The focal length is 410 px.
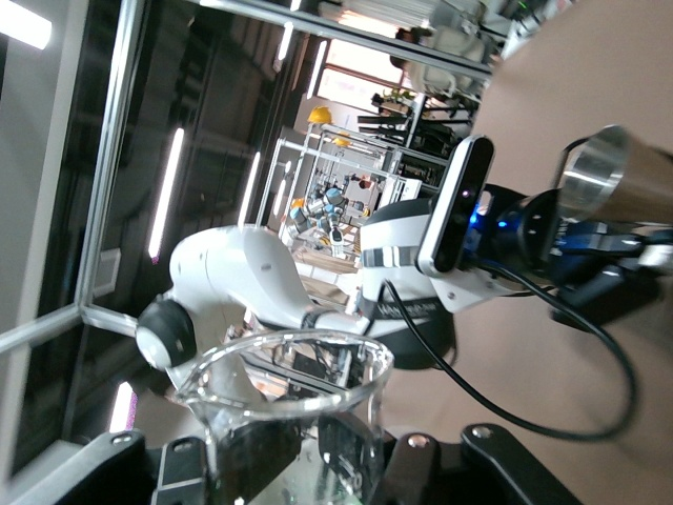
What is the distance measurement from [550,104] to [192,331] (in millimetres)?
713

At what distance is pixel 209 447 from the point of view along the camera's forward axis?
0.101 metres

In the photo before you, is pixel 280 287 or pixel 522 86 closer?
pixel 280 287

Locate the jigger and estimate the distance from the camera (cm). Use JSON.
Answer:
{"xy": [609, 180], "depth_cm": 19.7}

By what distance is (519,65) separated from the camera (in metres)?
0.981

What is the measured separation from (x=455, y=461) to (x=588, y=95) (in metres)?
0.674

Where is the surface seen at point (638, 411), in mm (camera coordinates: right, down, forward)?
(260, 137, 349)

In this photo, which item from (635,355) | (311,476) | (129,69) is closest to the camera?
(311,476)

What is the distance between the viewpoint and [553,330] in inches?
20.24

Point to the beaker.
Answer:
[281,391]

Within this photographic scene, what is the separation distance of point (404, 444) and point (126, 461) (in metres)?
0.072

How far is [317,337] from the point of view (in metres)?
0.141

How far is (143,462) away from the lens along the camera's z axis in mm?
105

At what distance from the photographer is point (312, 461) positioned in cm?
9.7

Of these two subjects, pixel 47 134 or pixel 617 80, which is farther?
pixel 47 134

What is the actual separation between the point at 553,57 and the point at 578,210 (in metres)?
0.738

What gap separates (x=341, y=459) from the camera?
0.098 meters

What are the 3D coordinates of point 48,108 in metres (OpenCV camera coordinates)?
(-1.683, -0.843, 2.339)

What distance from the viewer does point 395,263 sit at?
326 mm
